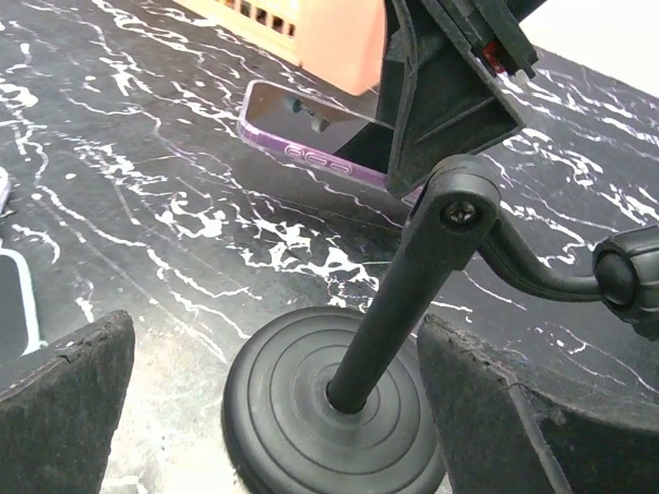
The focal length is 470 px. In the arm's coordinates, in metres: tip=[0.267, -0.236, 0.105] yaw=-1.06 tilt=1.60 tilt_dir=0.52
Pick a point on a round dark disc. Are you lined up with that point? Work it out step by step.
Round dark disc: pixel (340, 468)
Spot straight below the gripper: (247, 428)
Error right in the picture ≈ 0.043 m
Error up in the picture ≈ -0.015 m
Picture right, in the arm's axes = (cos(yaw), sin(yaw)) = (cos(-1.06), sin(-1.06)) = (0.489, -0.872)
Picture up, in the arm's axes = (-sin(yaw), cos(yaw)) = (0.872, 0.489)
Move = error right × picture right + error up × picture up = 0.043 × (0.489, -0.872) + (-0.015) × (0.872, 0.489) = (0.008, -0.045) m
Target = tip + move = (0.267, -0.236) + (0.008, -0.045) = (0.275, -0.281) m
Distance to move = √(0.008² + (-0.045)²) = 0.046 m
Lined up (within 0.02 m)? 0.046 ≥ 0.02, so no
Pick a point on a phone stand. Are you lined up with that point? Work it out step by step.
Phone stand: pixel (327, 420)
Spot straight below the gripper: (247, 428)
Error right in the picture ≈ 0.037 m
Error up in the picture ≈ 0.005 m
Picture right, in the arm's axes = (cos(yaw), sin(yaw)) = (cos(-1.06), sin(-1.06)) = (0.489, -0.872)
Picture up, in the arm's axes = (-sin(yaw), cos(yaw)) = (0.872, 0.489)
Move = error right × picture right + error up × picture up = 0.037 × (0.489, -0.872) + 0.005 × (0.872, 0.489) = (0.022, -0.030) m
Target = tip + move = (0.267, -0.236) + (0.022, -0.030) = (0.289, -0.266) m
Distance to move = √(0.022² + (-0.030)²) = 0.037 m
Lined up (within 0.02 m)? 0.037 ≥ 0.02, so no
